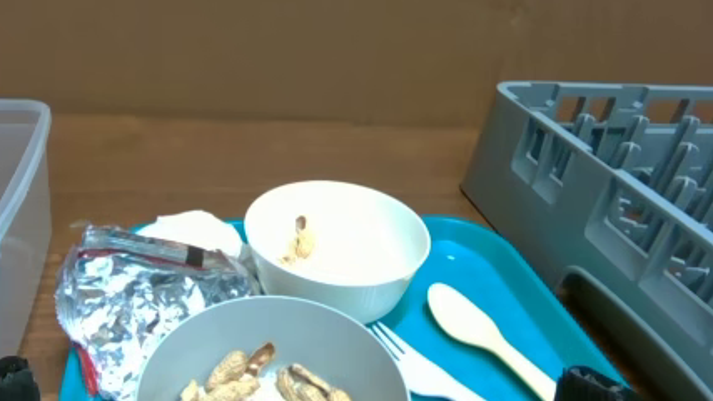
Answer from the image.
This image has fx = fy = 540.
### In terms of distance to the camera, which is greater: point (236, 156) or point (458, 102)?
That would be point (458, 102).

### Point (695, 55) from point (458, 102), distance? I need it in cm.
Approximately 29.3 cm.

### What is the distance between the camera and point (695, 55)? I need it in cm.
Approximately 69.0 cm.

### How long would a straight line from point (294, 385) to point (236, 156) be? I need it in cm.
Best guess: 29.7 cm.

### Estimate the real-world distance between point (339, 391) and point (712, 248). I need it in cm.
Around 20.6 cm.

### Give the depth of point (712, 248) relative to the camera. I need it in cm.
30.0 cm or so.

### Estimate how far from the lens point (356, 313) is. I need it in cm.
It's 31.9 cm away.

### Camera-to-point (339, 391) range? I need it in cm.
I'd say 27.5 cm.

